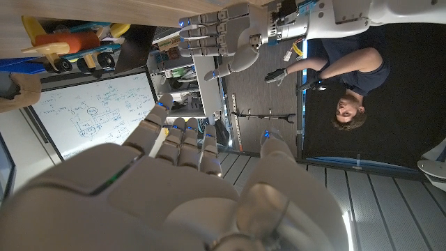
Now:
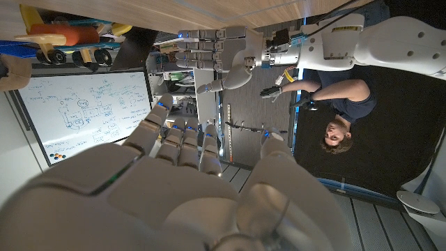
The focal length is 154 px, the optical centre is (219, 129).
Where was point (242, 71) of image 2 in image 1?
[248, 50]
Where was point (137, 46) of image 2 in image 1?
[137, 45]
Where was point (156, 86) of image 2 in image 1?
[159, 86]
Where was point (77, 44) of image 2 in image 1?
[80, 50]
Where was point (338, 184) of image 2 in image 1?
[353, 161]
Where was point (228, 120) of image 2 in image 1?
[234, 111]
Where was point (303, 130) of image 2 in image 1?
[312, 110]
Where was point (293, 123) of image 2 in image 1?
[300, 106]
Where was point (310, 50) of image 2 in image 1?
[320, 16]
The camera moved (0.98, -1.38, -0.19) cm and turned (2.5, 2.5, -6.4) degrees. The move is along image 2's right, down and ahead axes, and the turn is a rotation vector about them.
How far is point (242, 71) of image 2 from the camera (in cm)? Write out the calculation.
Same point in image 1: (248, 50)
Lens distortion: small, but non-square pixels can throw off triangulation
Estimated depth ≈ 34.2 cm
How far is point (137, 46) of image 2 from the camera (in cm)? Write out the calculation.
Same point in image 1: (137, 45)
Lens distortion: small, but non-square pixels can throw off triangulation
Estimated depth ≈ 68.9 cm
